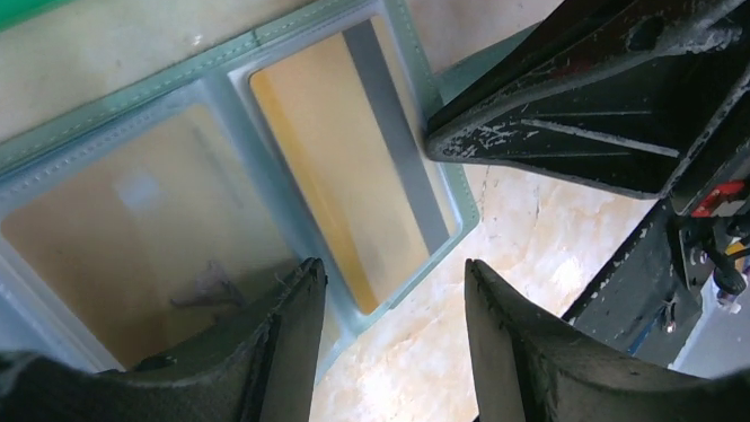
In a top-bottom mirrored copy of this photo, which side shows the paler tan card at (132, 231), right or left? Answer in JSON.
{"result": "left"}
In a per-half count of items, which half's total, left or right, does the paler tan card at (132, 231) add to? Answer in JSON.
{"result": "left"}
Cropping slivers off the image's upper edge, which object is lost sooner, the credit cards at (346, 164) or the paler tan card at (132, 231)? Answer in JSON.
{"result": "the credit cards"}
If a scanner read this picture from top to bottom, which of the credit cards at (346, 164) or the paler tan card at (132, 231) would get scanned last? Answer in JSON.
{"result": "the paler tan card"}
